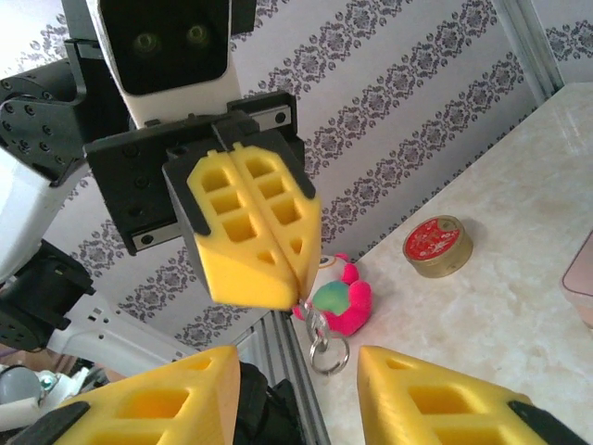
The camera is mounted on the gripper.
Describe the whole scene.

A robot gripper with yellow ribbed fingers holds a small metal ring and chain above a pale, marbled surface. A round tin with a red top and a colorful plush toy sit on the surface. Behind them is a pale wall with bands of dark ornate pattern, and another pair of yellow fingers shows at the bottom edge.

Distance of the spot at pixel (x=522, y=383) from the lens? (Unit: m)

Approx. 0.371 m.

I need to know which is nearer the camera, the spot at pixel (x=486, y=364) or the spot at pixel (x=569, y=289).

The spot at pixel (x=569, y=289).

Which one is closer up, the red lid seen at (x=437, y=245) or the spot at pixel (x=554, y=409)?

The spot at pixel (x=554, y=409).

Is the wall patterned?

Yes, with dark ornate bands.

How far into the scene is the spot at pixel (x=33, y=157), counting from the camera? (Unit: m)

Approx. 0.243 m.

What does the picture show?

A robot arm with yellow gripper fingers holds a metal ring on a small chain over a pale surface, near a round tin and a bright plush toy.

